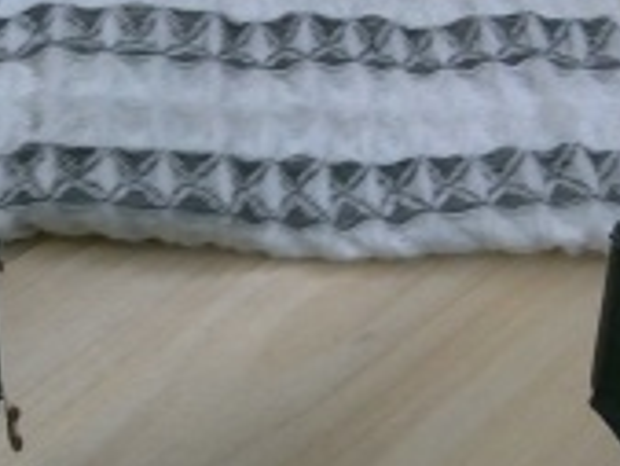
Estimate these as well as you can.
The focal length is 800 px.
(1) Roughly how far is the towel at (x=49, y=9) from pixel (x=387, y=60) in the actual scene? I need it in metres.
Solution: 0.071m
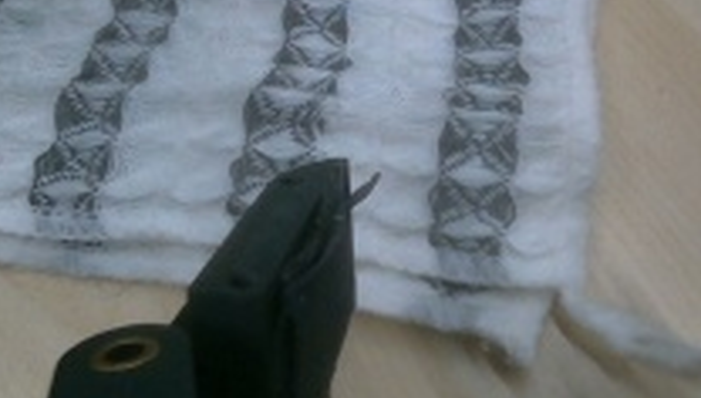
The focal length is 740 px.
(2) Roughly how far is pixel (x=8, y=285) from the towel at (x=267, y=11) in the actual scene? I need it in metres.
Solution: 0.069m
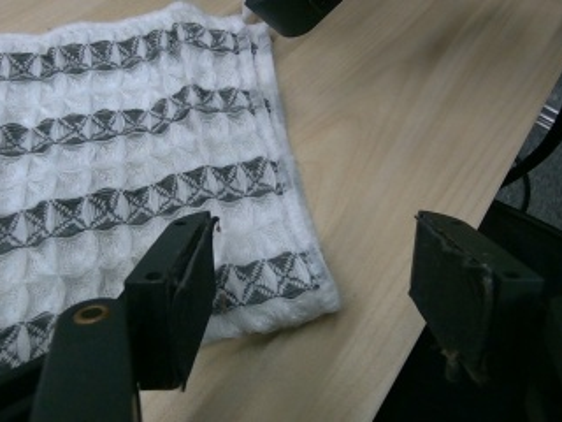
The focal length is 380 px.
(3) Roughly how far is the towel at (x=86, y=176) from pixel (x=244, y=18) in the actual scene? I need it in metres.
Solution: 0.100m
